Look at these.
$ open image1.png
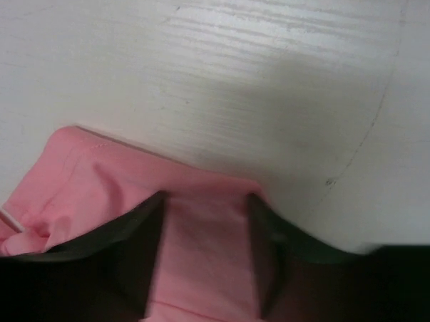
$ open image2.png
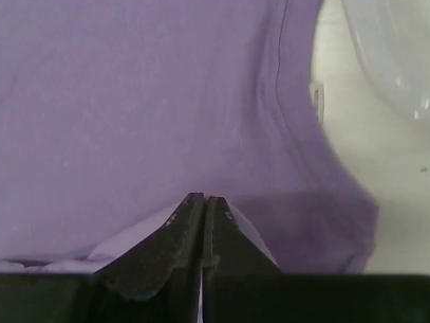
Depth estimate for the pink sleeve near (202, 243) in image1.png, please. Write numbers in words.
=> Sixteen centimetres.
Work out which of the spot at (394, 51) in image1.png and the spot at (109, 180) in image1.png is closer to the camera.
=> The spot at (394, 51) in image1.png.
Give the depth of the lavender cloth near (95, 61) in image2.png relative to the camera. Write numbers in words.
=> Twenty-eight centimetres.
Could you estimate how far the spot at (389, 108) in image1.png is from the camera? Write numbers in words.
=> Thirteen centimetres.
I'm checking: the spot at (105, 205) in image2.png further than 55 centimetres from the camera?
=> Nope.
